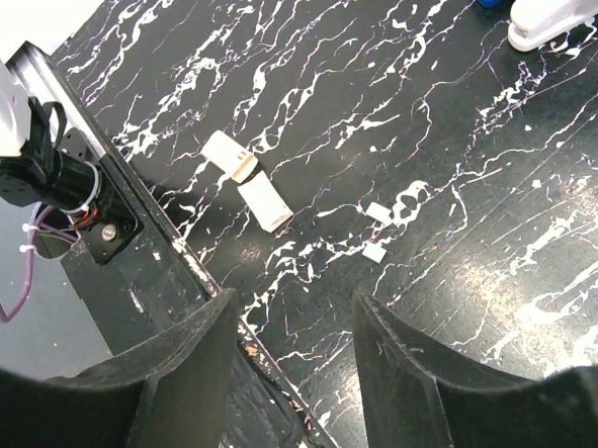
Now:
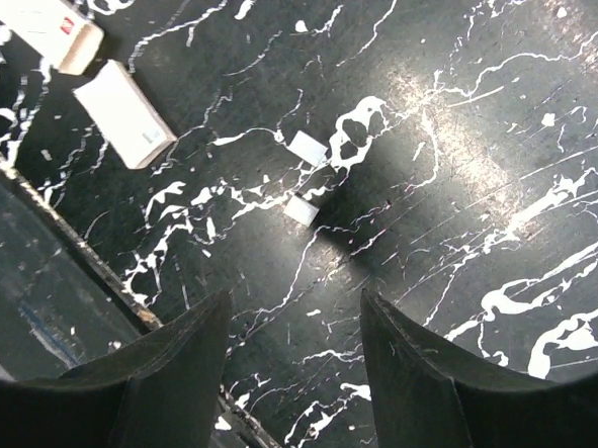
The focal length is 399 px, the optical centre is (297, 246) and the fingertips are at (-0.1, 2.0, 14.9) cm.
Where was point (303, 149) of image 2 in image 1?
[375, 212]
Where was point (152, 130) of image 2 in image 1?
[280, 207]
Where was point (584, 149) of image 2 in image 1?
[566, 199]
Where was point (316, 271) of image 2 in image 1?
[385, 298]
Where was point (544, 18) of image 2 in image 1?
[517, 132]
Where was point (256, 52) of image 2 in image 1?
[346, 163]
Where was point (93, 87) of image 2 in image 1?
[249, 185]
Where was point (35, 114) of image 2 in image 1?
[207, 208]
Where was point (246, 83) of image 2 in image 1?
[339, 180]
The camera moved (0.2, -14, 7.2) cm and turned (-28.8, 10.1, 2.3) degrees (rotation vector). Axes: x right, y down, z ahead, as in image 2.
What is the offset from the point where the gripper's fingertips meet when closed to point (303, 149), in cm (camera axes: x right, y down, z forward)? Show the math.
In image 1: (375, 212)
Lens distortion: small
Corrected for the turn = (375, 212) rotated by (28.8, -10.1, -2.3) degrees = (304, -19)
Shift in y = -19 - 149 = -168 px
Pixels from centre = -19 - 246 = -265 px
Depth = (focal length * move down - pixels from centre * move ahead) / shift = (399 * (-14) - (-265) * 7.2) / (-168) = (-5586 - (-1908)) / (-168) = -3678 / (-168) = 21.9 cm
Right of the camera = (x - centre x) * depth / focal length = (303 - 297) * 21.9 / 399 = 0.3 cm
Down from the camera = (y - centre y) * depth / focal length = (149 - 246) * 21.9 / 399 = -5.3 cm
From the fingertips = (right, down, depth) - fingertips = (0.3, -5.3, 21.9) - (-0.1, 2.0, 14.9) = (0.4, -7.3, 7.0) cm
Between the fingers? no
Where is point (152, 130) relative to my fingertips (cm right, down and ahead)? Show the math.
In image 1: (280, 207)
Lens distortion: small
Corrected for the turn = (280, 207) rotated by (28.8, -10.1, -2.3) degrees = (189, -30)
Shift in y = -30 - 130 = -160 px
Pixels from centre = -30 - 246 = -276 px
Depth = (focal length * move down - pixels from centre * move ahead) / shift = (399 * (-14) - (-276) * 7.2) / (-160) = (-5586 - (-1987.2)) / (-160) = -3598.8 / (-160) = 22.5 cm
Right of the camera = (x - centre x) * depth / focal length = (152 - 297) * 22.5 / 399 = -8.2 cm
Down from the camera = (y - centre y) * depth / focal length = (130 - 246) * 22.5 / 399 = -6.5 cm
From the fingertips = (right, down, depth) - fingertips = (-8.2, -6.5, 22.5) - (-0.1, 2.0, 14.9) = (-8.1, -8.5, 7.6) cm
Between the fingers? no
